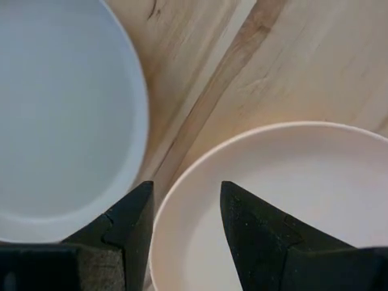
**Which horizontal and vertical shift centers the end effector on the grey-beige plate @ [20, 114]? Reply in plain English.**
I'd say 4.4 inches left and 0.6 inches up.

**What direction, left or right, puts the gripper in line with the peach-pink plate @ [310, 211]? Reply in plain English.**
Confirmed: right.

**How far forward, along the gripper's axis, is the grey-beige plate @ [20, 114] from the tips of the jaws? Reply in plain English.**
Still 3.2 inches.

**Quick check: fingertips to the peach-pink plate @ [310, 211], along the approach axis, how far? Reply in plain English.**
It's 2.2 inches.

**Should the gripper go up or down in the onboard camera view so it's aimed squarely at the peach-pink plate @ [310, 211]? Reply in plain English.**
Down, as the camera sees it.

